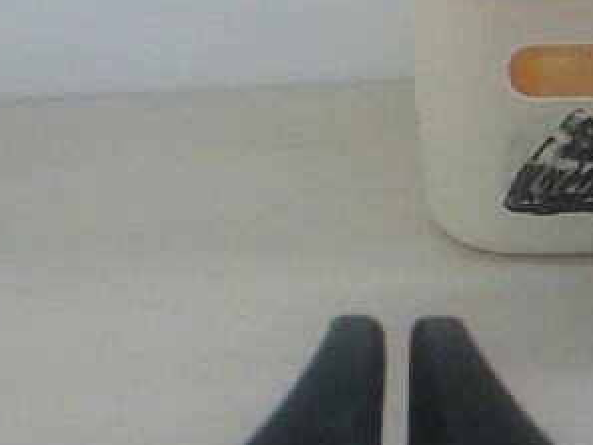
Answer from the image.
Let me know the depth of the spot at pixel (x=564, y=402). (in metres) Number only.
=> 0.397
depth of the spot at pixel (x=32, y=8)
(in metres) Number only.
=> 0.677
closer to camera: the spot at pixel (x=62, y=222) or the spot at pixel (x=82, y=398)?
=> spot at pixel (x=82, y=398)
